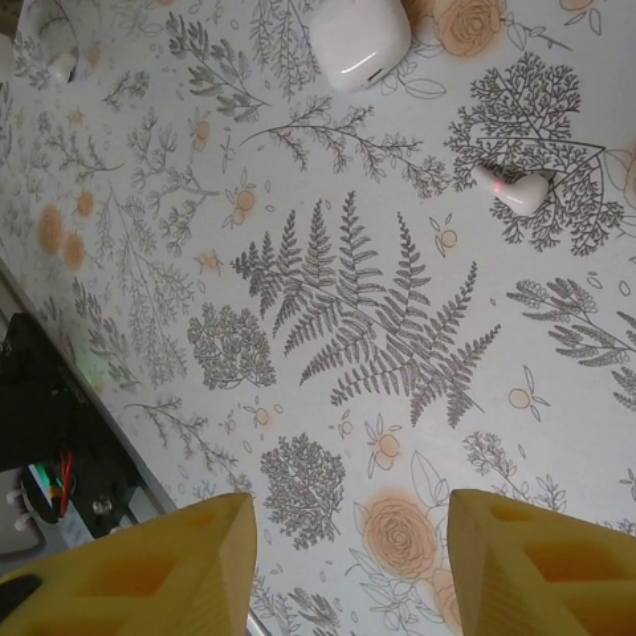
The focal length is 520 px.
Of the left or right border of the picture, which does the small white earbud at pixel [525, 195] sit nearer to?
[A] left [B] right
[B] right
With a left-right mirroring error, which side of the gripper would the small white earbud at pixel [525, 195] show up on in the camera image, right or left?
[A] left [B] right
[A] left
